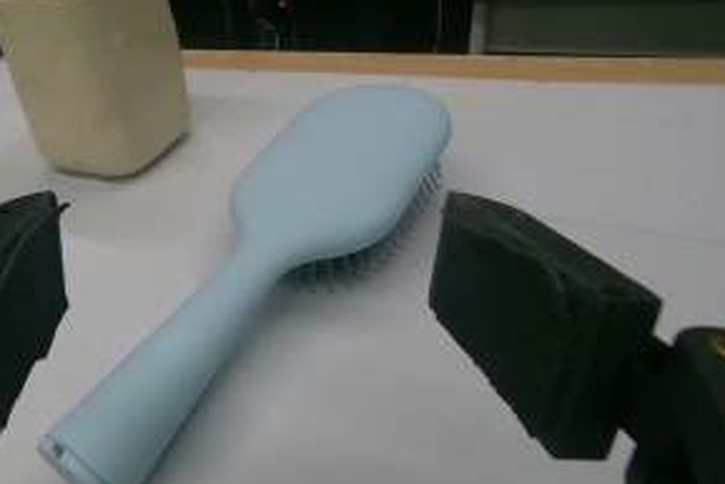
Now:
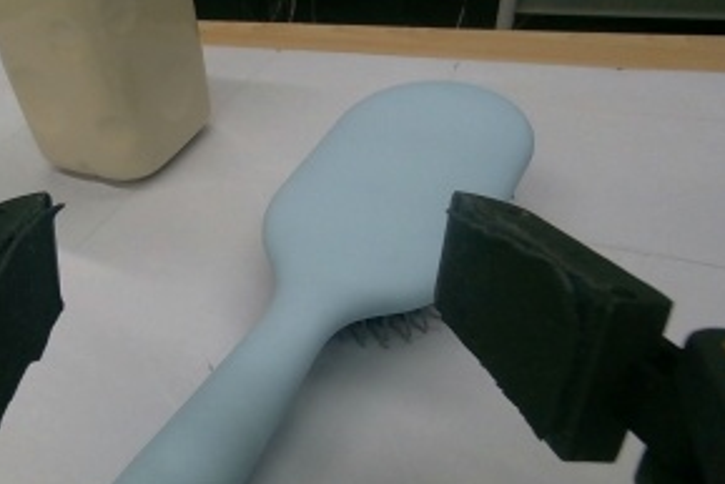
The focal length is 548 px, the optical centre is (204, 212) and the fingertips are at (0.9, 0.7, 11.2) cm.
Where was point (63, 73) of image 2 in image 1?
[64, 80]
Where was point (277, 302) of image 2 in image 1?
[237, 254]
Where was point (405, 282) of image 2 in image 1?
[344, 233]
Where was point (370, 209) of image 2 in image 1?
[317, 179]
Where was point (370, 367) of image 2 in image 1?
[318, 307]
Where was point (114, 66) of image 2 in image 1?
[107, 74]
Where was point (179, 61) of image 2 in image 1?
[163, 73]
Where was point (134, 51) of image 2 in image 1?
[124, 62]
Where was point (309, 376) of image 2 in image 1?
[264, 310]
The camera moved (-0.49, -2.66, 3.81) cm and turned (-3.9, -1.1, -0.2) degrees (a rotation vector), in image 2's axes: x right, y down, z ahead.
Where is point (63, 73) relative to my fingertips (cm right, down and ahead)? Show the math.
Same point in image 1: (64, 80)
Lens distortion: small
With the camera's turn undone = (64, 80) rotated by (3.9, 1.1, 0.2) degrees = (73, 40)
Shift in y = 40 - 73 = -33 px
Pixels from centre = 40 - 212 = -172 px
Depth = (focal length * move down - pixels from centre * move ahead) / shift = (548 * (-2.66) - (-172) * 3.81) / (-33) = (-1457.68 - (-655.32)) / (-33) = -802.36 / (-33) = 24.3 cm
Right of the camera = (x - centre x) * depth / focal length = (63 - 204) * 24.3 / 548 = -6.3 cm
Down from the camera = (y - centre y) * depth / focal length = (73 - 212) * 24.3 / 548 = -6.2 cm
Offset = (right, down, depth) - fingertips = (-6.3, -6.2, 24.3) - (0.9, 0.7, 11.2) = (-7.2, -6.9, 13.1) cm
Between the fingers? no
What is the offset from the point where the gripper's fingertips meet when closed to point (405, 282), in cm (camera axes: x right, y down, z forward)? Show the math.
Same point in image 1: (344, 233)
Lens distortion: small
With the camera's turn undone = (344, 233) rotated by (3.9, 1.1, 0.2) degrees = (355, 196)
Shift in y = 196 - 282 = -86 px
Pixels from centre = 196 - 212 = -16 px
Depth = (focal length * move down - pixels from centre * move ahead) / shift = (548 * (-2.66) - (-16) * 3.81) / (-86) = (-1457.68 - (-60.96)) / (-86) = -1396.72 / (-86) = 16.2 cm
Right of the camera = (x - centre x) * depth / focal length = (405 - 204) * 16.2 / 548 = 5.9 cm
Down from the camera = (y - centre y) * depth / focal length = (282 - 212) * 16.2 / 548 = 2.1 cm
Offset = (right, down, depth) - fingertips = (5.9, 2.1, 16.2) - (0.9, 0.7, 11.2) = (5.0, 1.4, 5.0) cm
Between the fingers? no
